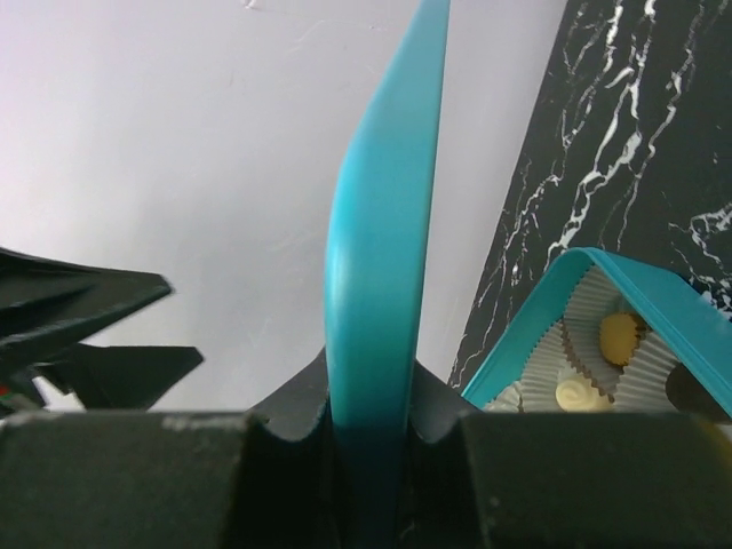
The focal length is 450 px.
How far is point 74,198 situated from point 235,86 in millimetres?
184

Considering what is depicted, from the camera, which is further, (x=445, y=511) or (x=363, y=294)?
(x=363, y=294)

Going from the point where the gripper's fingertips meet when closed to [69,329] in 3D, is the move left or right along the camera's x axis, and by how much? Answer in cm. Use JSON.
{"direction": "left", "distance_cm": 14.0}

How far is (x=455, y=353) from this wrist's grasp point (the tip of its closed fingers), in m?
0.327

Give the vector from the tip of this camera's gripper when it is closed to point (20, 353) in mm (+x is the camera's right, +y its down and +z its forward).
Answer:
(-154, 14, 47)

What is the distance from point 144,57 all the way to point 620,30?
39.8cm

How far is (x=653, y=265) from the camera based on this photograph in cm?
25.4

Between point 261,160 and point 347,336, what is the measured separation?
1.335 ft

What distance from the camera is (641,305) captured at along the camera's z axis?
188mm

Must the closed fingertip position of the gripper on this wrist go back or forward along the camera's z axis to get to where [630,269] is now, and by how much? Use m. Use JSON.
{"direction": "forward", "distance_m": 0.067}

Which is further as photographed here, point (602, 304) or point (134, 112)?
point (134, 112)

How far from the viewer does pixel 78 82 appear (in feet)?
1.301

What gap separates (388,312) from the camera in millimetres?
65

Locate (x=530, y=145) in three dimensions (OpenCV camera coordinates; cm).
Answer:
(14.7, -12.4, 41.2)

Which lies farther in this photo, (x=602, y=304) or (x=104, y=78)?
(x=104, y=78)

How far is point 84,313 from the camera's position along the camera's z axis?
0.216 meters

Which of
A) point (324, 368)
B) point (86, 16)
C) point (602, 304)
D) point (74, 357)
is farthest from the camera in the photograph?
point (86, 16)

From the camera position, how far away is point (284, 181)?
1.469 feet

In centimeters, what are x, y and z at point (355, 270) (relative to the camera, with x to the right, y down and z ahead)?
(-0.2, -0.1, 6.4)

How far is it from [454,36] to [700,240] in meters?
0.326

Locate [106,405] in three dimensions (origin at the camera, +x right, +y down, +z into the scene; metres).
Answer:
(-0.171, 0.082, 0.288)

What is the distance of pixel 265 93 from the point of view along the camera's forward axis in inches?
16.83

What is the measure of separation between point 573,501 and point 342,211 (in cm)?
4.8

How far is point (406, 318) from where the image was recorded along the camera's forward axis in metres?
0.066

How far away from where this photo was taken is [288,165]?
1.460 ft

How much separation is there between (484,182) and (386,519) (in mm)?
438

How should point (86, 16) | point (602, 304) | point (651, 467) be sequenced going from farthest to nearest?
point (86, 16)
point (602, 304)
point (651, 467)
